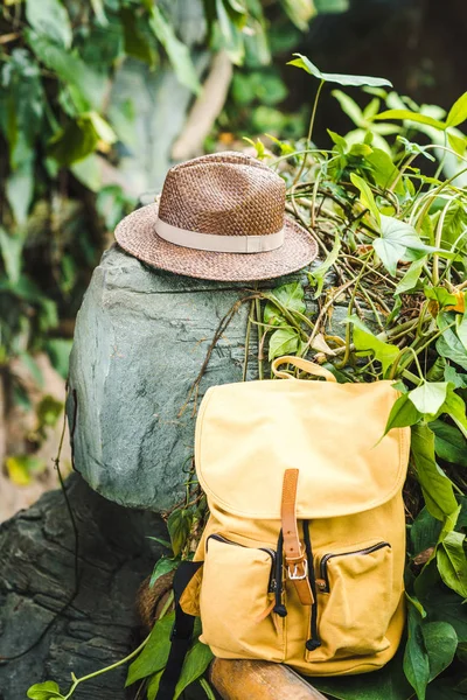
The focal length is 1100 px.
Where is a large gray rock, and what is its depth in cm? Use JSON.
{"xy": [147, 376], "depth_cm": 170.8}
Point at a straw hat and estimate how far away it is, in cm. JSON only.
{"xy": [218, 222], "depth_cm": 165.7}
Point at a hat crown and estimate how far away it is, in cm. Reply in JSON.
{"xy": [223, 196], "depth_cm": 164.8}
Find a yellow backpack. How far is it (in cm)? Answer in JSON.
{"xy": [300, 523], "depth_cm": 143.2}
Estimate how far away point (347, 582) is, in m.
1.423
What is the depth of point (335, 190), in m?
1.811
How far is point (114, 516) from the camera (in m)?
2.127
